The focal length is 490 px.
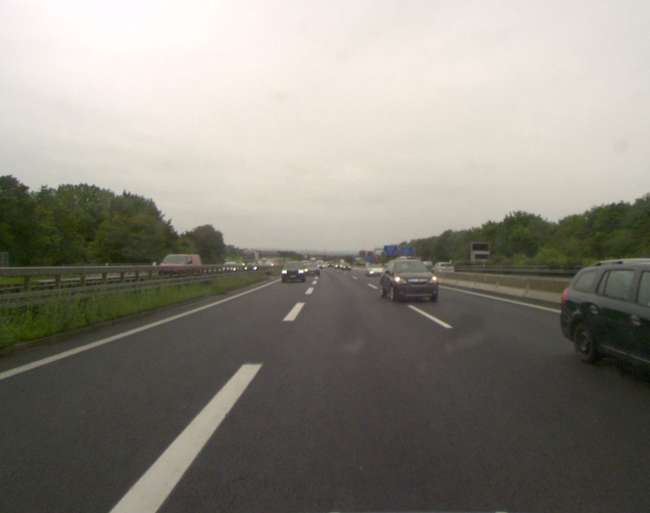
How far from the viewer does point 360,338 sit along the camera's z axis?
10.7m

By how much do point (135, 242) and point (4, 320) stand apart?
6478 cm

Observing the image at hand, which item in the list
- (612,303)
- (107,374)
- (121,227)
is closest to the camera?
(612,303)

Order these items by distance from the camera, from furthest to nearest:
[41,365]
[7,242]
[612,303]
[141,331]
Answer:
1. [7,242]
2. [141,331]
3. [41,365]
4. [612,303]

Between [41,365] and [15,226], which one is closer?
[41,365]

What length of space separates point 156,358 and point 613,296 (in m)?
7.56

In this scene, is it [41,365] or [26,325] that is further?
[26,325]

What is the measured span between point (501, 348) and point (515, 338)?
1.16 m

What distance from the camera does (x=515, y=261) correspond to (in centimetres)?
6291

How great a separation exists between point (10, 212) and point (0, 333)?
40821 millimetres

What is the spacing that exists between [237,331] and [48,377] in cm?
490

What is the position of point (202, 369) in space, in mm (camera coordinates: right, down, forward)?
(-1990, 1845, 8054)

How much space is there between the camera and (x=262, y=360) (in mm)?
8693

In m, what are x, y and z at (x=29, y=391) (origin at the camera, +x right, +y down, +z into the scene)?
(-4.11, 1.90, 6.93)

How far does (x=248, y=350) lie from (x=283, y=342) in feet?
3.23

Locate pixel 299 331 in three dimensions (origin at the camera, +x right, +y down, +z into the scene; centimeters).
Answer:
(-62, 187, 1223)

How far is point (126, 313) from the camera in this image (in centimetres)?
1480

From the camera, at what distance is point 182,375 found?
7538 millimetres

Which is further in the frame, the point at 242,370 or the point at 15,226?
the point at 15,226

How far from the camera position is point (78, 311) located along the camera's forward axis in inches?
504

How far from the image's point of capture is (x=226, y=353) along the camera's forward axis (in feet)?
30.9

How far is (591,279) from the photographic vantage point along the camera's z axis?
724cm

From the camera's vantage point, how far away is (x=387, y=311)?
16413 millimetres
